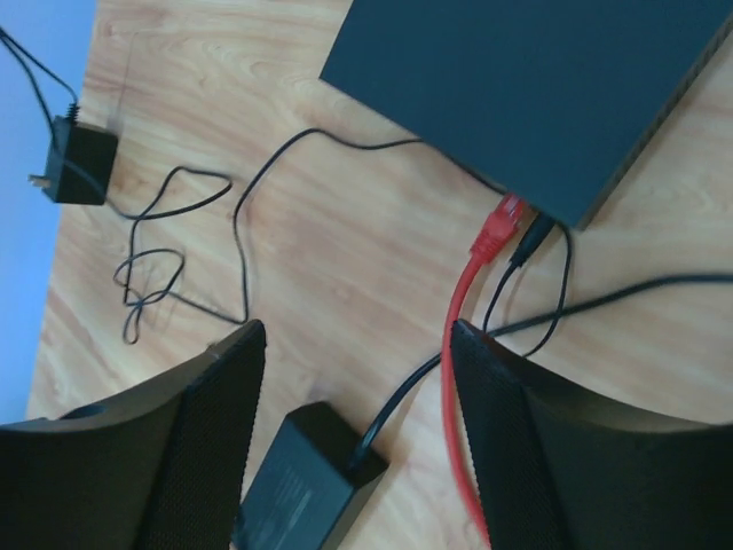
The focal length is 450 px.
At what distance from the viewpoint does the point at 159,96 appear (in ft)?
1.233

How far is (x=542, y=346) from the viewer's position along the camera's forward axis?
0.667ft

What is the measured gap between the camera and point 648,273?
17.9cm

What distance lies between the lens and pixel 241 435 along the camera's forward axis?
0.119 m

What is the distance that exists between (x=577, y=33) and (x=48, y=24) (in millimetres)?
523

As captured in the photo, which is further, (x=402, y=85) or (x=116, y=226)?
(x=116, y=226)

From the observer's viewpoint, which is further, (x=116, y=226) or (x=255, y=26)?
(x=116, y=226)

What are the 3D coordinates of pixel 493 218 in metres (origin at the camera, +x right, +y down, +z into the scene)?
(0.059, -0.024, 0.198)

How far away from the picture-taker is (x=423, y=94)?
0.680ft

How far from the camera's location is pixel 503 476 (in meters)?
0.096

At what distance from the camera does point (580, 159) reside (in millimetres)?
170

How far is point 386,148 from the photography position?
0.817 ft

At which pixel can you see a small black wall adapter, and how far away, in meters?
[76,160], 0.395 meters

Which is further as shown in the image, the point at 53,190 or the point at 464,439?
the point at 53,190

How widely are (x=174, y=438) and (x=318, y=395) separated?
0.686 feet

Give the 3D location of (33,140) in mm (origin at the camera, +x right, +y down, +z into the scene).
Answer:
(-359, -145, 480)

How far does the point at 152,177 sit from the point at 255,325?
303 millimetres

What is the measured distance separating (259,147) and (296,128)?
0.035 m
